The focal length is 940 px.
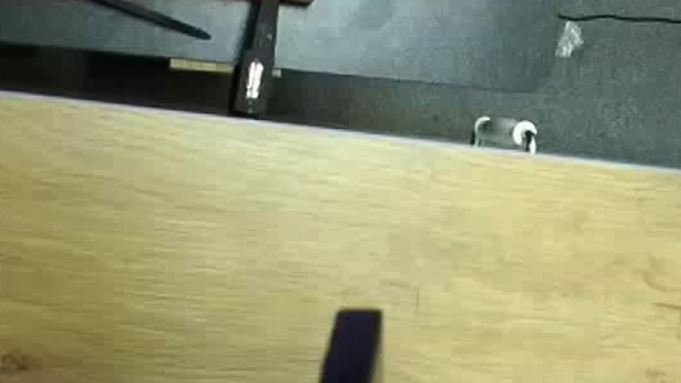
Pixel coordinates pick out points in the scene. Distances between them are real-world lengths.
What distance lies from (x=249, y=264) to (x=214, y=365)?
0.054 meters

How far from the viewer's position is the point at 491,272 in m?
0.483

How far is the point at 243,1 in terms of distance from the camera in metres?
0.565

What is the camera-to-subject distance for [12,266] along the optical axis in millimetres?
461

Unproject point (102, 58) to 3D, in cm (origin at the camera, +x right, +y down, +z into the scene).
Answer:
(-14.5, -8.1, 60.4)

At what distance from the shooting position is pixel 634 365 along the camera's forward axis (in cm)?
49.9

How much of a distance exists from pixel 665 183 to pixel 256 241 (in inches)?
8.61

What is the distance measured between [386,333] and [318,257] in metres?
0.053

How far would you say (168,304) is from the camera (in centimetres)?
46.7

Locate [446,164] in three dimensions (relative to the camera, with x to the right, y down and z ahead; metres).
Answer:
(0.054, -0.014, 0.475)

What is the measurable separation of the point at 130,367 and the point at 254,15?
0.664 feet

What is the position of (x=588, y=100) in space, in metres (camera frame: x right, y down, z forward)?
(0.374, -0.138, 1.396)

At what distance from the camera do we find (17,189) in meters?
0.459

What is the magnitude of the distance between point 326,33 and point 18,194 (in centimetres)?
20.1

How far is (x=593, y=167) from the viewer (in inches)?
19.09

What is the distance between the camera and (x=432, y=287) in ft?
1.574

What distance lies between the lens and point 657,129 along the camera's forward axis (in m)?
1.417

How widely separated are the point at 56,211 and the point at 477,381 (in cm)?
22.6
